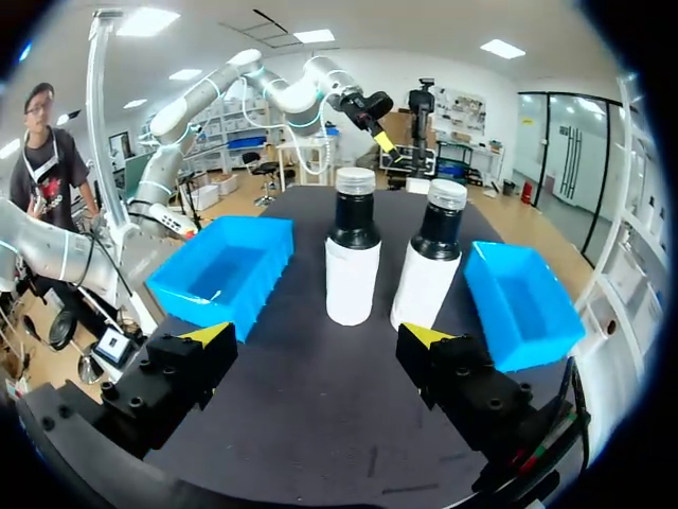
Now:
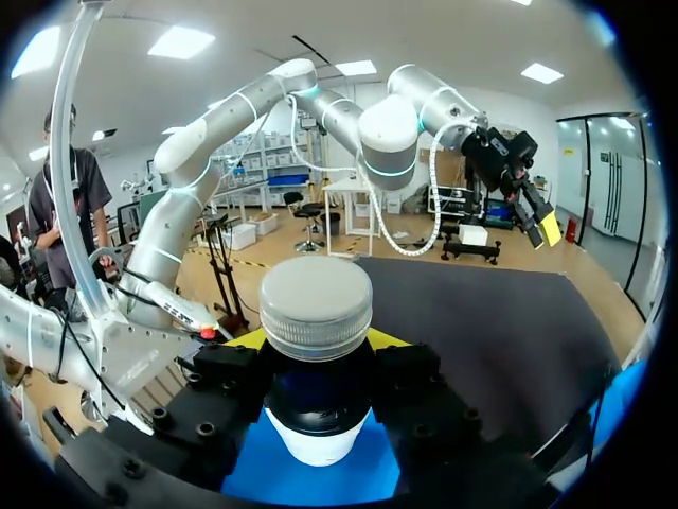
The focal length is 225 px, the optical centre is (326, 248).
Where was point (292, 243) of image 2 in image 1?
[252, 199]
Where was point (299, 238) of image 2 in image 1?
[258, 194]
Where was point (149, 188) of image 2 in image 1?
[114, 164]
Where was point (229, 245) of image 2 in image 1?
[195, 205]
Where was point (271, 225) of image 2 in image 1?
[232, 185]
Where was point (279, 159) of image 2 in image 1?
[237, 123]
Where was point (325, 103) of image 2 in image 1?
[266, 82]
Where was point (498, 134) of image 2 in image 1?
[359, 95]
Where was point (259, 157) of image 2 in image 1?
[218, 123]
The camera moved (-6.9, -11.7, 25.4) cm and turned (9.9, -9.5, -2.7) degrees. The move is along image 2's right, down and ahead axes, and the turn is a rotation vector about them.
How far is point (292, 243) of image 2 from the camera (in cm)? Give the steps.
In image 1: (252, 199)
Lens distortion: small
Corrected for the turn = (252, 199) rotated by (-9.9, 9.5, 2.7) degrees = (294, 237)
Shift in y = 237 − 243 = -6 px, too small to triangulate
Depth by eye ≈ 271.9 cm
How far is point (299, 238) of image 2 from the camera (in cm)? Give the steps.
In image 1: (258, 194)
Lens distortion: small
Corrected for the turn = (258, 194) rotated by (-9.9, 9.5, 2.7) degrees = (300, 233)
Shift in y = 233 − 238 = -5 px, too small to triangulate
Depth by eye ≈ 285.1 cm
